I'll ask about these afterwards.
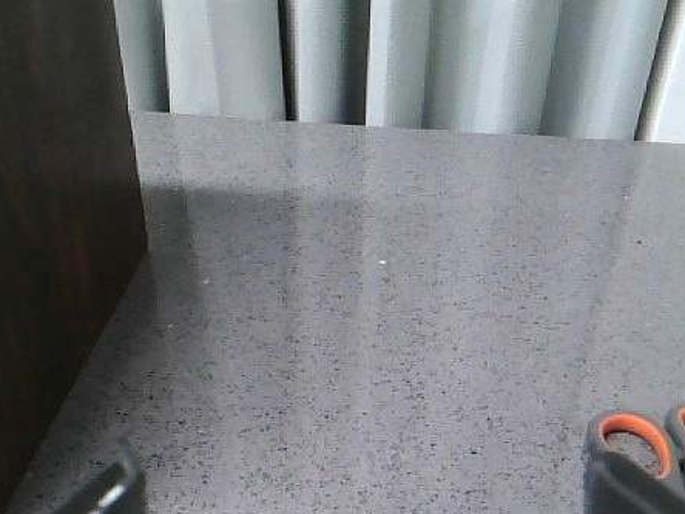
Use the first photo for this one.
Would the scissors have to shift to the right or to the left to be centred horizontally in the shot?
Left.
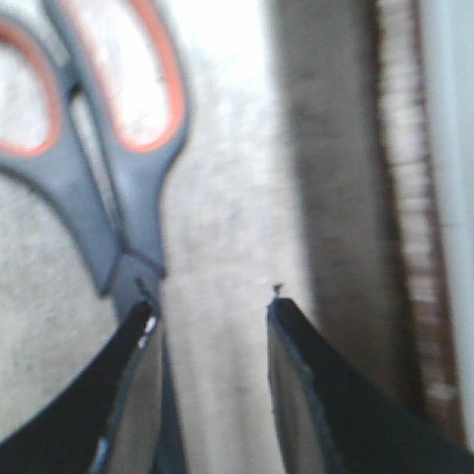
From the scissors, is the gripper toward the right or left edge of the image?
Right.
